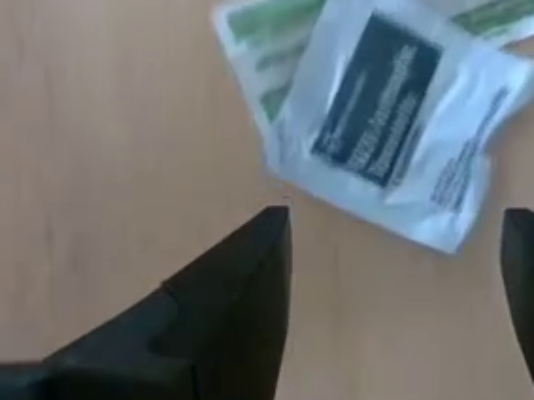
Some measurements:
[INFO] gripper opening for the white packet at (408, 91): 5.0 centimetres.
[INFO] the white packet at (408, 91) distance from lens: 14.4 centimetres.
